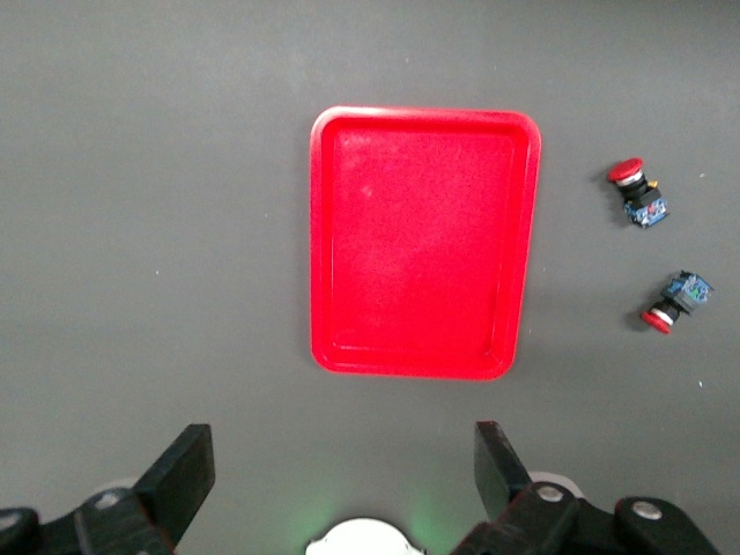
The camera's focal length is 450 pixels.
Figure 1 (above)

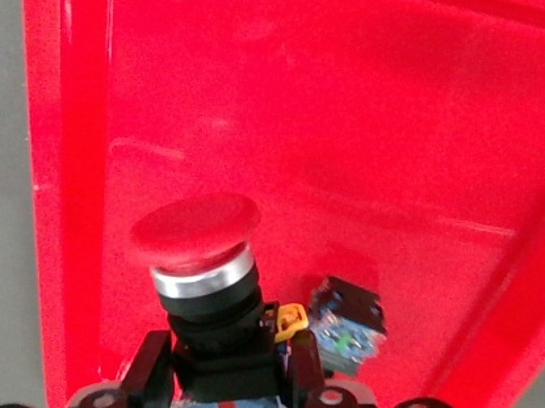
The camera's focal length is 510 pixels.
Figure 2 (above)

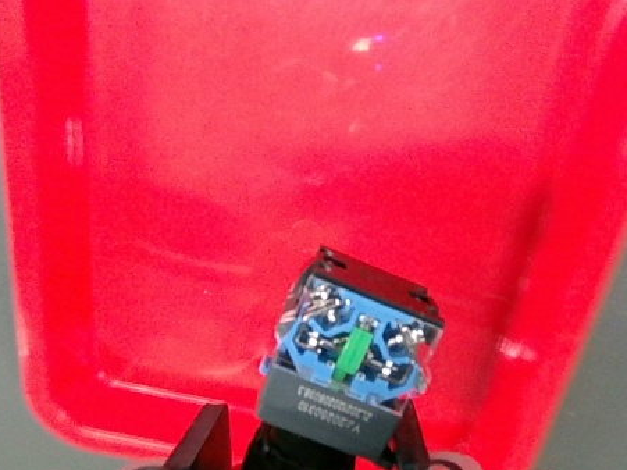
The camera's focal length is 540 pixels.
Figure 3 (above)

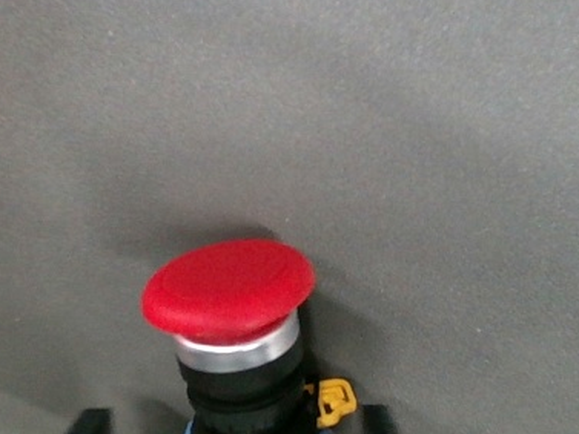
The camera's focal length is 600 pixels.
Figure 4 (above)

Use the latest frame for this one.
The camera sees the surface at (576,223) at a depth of 140 mm.
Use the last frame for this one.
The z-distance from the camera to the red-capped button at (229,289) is 121 mm.
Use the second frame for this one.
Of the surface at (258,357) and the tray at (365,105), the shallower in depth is the surface at (258,357).
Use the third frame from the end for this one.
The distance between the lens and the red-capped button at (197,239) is 135 mm.
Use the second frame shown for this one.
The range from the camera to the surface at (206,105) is 229 mm.
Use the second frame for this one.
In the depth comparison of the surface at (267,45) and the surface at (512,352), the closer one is the surface at (267,45).
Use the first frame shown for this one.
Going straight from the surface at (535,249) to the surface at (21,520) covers 559 mm.
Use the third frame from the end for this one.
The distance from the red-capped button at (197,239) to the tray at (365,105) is 120 mm.
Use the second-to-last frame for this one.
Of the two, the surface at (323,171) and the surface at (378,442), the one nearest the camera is the surface at (378,442).
